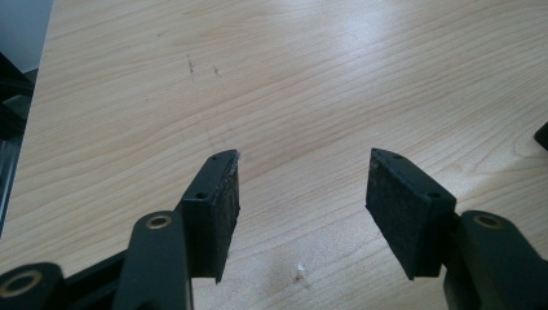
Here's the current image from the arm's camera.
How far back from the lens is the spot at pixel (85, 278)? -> 2.4 inches
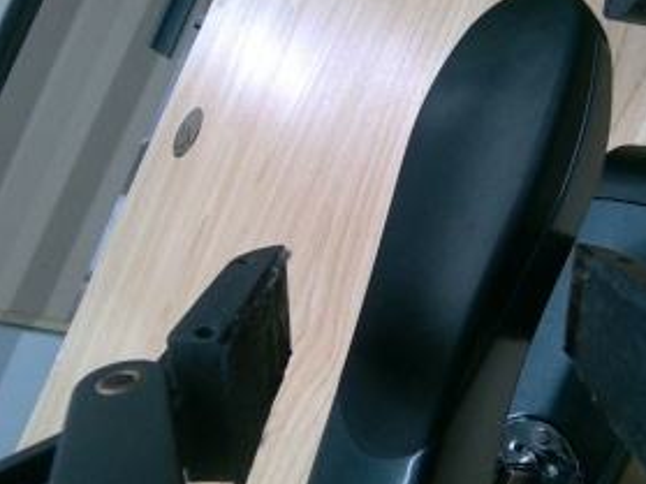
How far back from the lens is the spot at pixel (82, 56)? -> 54.4 inches
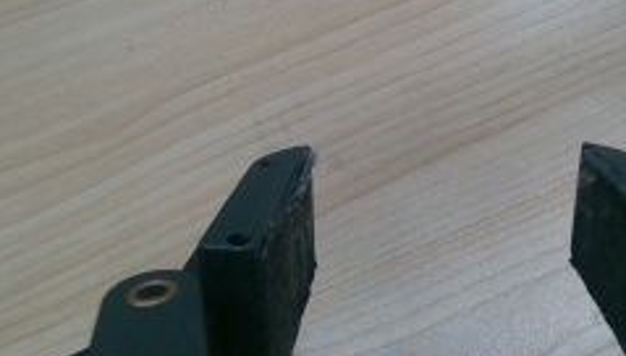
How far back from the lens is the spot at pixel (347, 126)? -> 7.7 inches
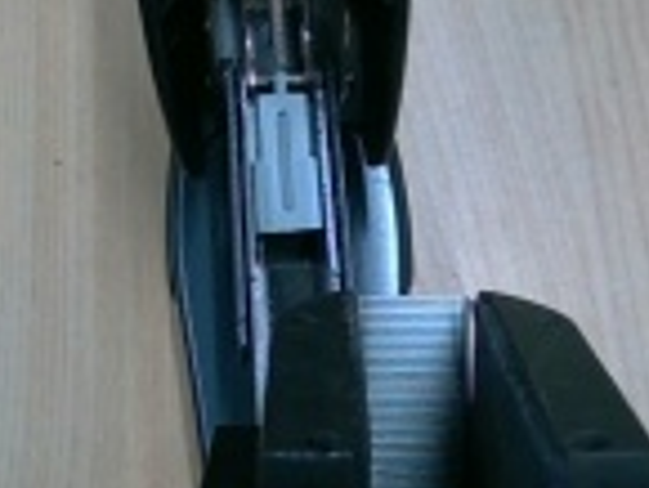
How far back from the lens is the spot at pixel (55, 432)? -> 8.3 inches
